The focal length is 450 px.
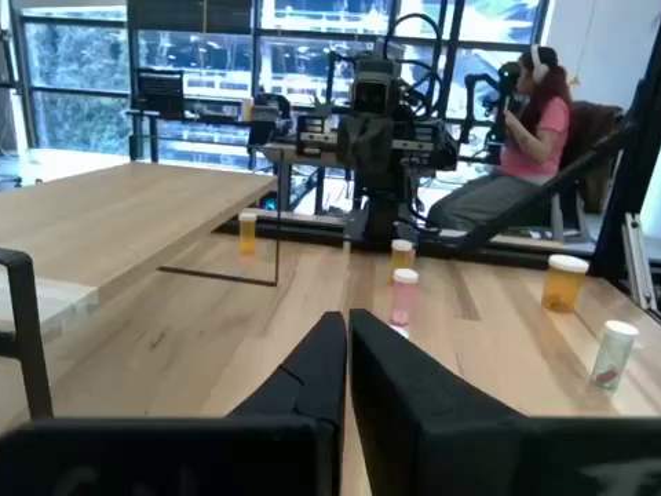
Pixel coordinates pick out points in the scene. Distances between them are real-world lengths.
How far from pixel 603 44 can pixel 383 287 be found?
4.110m

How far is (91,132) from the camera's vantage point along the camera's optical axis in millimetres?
4153

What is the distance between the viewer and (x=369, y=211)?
75.5 centimetres

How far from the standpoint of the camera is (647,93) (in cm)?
65.4

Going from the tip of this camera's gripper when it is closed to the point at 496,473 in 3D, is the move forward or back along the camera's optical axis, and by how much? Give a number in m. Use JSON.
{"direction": "back", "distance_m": 0.070}

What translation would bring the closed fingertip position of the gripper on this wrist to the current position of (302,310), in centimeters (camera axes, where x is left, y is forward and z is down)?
(3.8, 42.1, 5.5)

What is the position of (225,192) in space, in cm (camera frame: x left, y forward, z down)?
(10.6, 44.2, -5.6)

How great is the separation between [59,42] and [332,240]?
14.521 feet

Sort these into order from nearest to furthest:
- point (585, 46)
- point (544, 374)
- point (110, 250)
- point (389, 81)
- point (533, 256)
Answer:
point (110, 250), point (544, 374), point (389, 81), point (533, 256), point (585, 46)

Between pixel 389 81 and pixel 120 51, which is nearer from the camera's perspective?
pixel 389 81

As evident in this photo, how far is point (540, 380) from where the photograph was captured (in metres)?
0.440

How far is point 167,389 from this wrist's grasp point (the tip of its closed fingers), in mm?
313

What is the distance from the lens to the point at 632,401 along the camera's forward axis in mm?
420

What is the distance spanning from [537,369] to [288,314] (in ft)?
0.880

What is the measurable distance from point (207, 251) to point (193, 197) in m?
0.289

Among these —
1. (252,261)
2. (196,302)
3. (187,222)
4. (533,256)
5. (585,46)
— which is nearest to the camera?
(187,222)

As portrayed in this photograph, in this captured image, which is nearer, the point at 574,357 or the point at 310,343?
the point at 310,343

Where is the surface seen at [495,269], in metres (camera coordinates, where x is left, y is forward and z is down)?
(-0.261, 0.728, 0.034)

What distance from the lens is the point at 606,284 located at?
70.6cm

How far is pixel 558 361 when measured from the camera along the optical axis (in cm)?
47.7

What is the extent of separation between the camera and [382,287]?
621mm

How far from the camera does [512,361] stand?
468 millimetres

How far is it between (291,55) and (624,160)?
376.0 cm

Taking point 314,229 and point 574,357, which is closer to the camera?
point 574,357

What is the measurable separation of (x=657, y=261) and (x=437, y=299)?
429mm

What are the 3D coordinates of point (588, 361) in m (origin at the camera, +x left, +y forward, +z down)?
(-0.271, 0.483, 0.120)

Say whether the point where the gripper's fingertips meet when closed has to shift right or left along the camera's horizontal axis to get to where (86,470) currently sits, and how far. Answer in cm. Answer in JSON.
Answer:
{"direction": "left", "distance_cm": 2.3}
